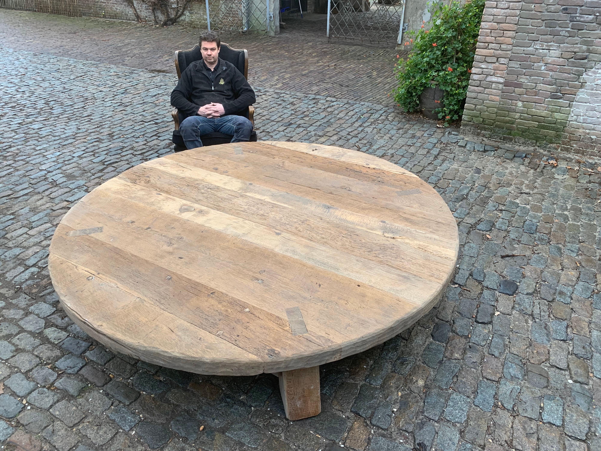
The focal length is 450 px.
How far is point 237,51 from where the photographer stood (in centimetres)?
448

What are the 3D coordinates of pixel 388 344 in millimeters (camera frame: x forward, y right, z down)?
(2600, 507, 683)

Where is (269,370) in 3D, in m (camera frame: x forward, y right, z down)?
(1.74, -0.12, 0.56)

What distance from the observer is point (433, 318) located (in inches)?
110

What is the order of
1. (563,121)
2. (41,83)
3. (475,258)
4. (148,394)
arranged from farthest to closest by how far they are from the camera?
(41,83), (563,121), (475,258), (148,394)

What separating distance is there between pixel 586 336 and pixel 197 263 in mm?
2272

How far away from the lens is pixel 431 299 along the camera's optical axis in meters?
1.93

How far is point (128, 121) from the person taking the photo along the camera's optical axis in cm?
584

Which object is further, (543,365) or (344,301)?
(543,365)

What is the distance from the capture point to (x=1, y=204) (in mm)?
3971

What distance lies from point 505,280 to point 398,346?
105 cm

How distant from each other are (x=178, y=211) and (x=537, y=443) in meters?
2.13

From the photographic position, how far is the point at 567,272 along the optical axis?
319 cm

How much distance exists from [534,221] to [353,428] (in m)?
2.58

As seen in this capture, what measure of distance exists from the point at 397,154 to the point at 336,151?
180cm

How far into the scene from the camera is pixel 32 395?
226 cm

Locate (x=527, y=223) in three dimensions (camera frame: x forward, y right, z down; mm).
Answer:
(3754, 1881, -18)

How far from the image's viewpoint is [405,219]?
247cm

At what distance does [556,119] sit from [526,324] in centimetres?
312

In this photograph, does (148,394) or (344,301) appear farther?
(148,394)

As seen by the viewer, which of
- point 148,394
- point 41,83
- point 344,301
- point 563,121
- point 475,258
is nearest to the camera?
point 344,301

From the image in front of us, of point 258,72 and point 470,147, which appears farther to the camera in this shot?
point 258,72

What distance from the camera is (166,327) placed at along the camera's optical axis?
179 cm
